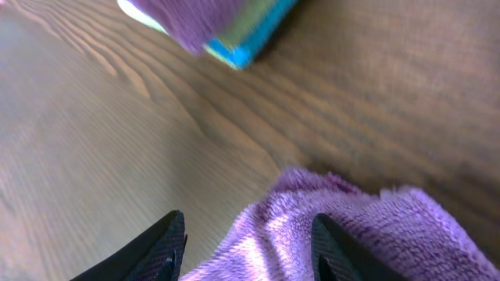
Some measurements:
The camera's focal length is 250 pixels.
Is the gap between the fingertips and the cloth at (398, 222) smaller than 8.7 cm?
Answer:
yes
